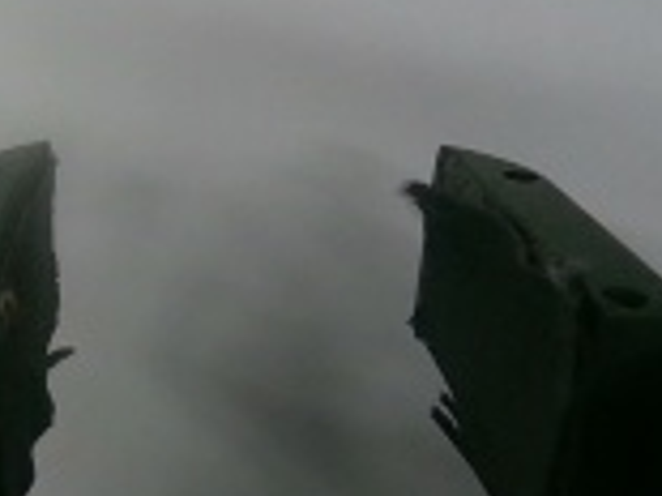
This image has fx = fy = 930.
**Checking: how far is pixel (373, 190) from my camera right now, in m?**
0.148 m

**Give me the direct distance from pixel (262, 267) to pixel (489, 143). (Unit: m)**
0.041 m

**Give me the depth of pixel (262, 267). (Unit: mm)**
142 mm

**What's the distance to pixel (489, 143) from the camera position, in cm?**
15.2 cm

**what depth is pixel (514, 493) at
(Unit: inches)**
3.3 in

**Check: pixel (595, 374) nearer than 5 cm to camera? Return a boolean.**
False

